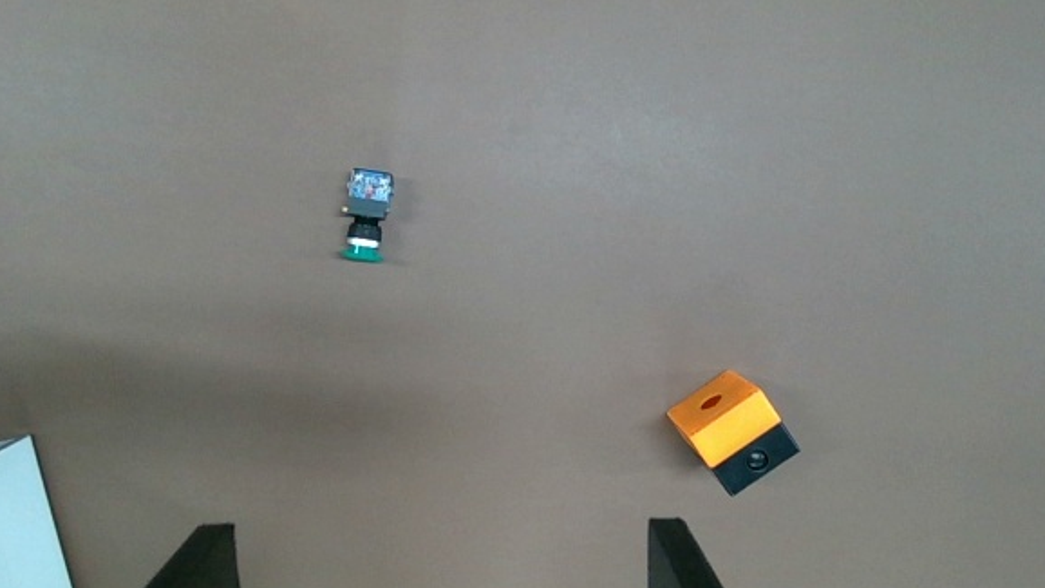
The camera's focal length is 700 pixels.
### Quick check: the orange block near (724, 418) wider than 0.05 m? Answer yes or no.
yes

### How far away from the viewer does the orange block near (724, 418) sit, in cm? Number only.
57.8

